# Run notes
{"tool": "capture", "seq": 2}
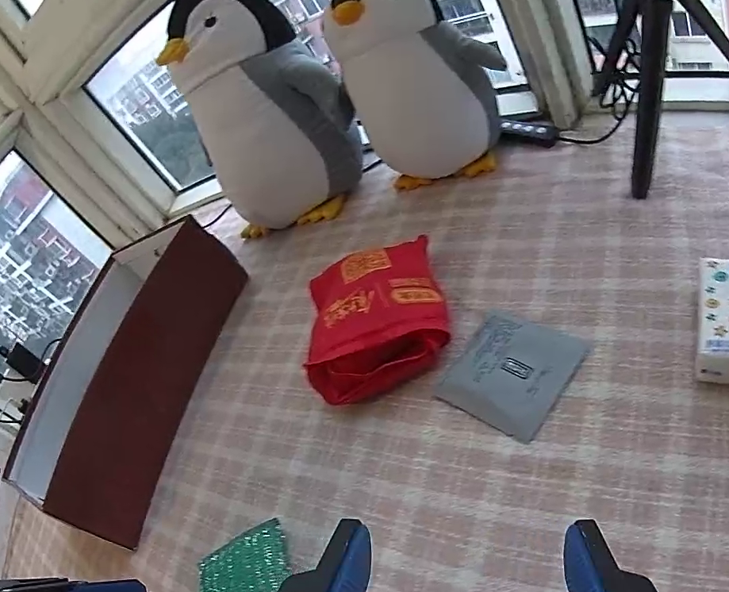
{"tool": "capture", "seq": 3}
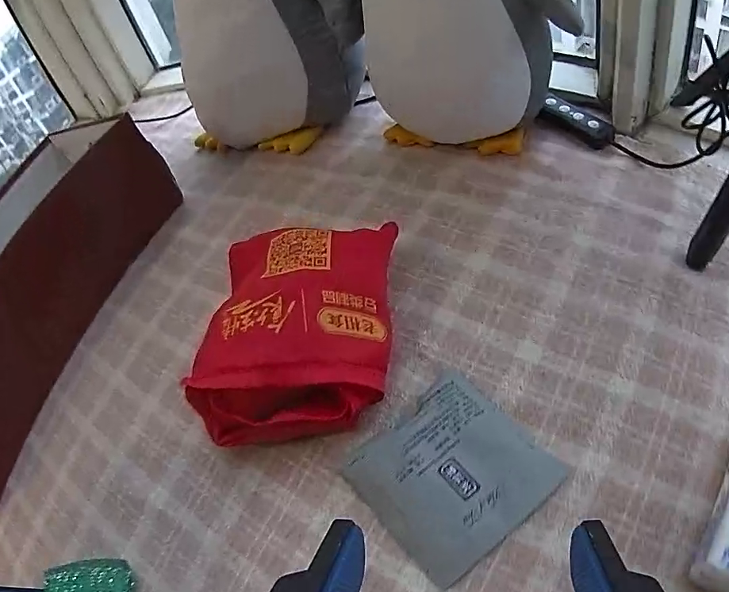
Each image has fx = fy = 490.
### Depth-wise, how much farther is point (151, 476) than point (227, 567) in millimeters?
46 mm

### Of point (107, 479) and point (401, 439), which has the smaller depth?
point (401, 439)

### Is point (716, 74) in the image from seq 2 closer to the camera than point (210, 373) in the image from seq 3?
no

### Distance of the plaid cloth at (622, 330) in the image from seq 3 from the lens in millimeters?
218 mm

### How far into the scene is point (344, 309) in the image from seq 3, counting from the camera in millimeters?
230 mm

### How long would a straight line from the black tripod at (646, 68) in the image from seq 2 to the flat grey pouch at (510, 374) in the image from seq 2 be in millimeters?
242 mm

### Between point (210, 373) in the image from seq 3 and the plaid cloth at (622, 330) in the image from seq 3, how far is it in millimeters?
202 mm

